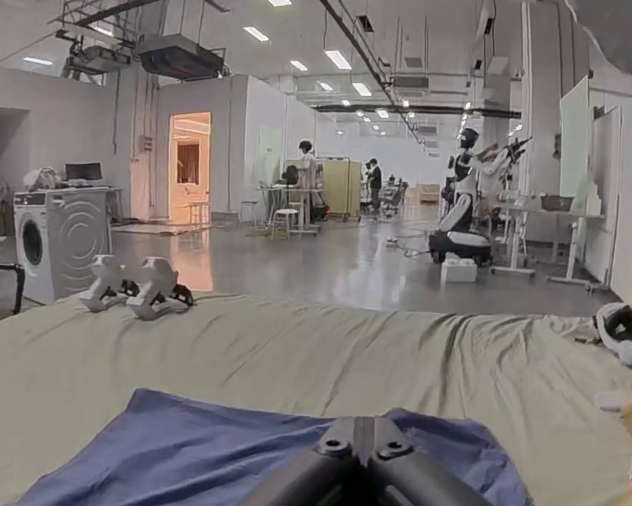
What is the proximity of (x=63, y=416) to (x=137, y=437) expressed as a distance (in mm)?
171

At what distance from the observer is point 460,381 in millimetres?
749

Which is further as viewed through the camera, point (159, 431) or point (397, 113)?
point (397, 113)

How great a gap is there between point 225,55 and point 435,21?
176.10 inches

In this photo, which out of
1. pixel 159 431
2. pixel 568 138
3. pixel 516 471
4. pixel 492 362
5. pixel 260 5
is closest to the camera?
pixel 516 471

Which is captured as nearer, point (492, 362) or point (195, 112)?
point (492, 362)

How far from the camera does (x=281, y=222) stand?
658.8cm

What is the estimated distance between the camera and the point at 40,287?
2.529 meters

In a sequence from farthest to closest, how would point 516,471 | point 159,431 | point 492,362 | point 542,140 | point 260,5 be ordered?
point 260,5 > point 542,140 > point 492,362 > point 159,431 > point 516,471

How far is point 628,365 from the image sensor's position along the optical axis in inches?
27.91

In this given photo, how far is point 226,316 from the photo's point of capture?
3.832 feet

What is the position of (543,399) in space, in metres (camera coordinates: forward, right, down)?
(0.648, 0.439, 0.288)

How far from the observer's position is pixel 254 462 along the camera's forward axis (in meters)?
0.518

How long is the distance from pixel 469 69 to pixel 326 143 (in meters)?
3.326

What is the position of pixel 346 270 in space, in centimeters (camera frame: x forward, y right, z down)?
(410.0, 31.2, 18.8)

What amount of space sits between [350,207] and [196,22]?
502.0 cm

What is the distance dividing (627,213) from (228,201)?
659.9cm

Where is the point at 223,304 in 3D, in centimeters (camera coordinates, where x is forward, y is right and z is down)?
(128.0, -30.8, 17.0)

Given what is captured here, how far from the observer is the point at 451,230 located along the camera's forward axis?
4334 mm

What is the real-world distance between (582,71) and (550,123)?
111.3cm

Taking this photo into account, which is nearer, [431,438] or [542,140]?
[431,438]

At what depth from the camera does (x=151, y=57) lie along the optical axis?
21.134 feet

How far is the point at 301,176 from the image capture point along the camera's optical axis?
678.8 centimetres
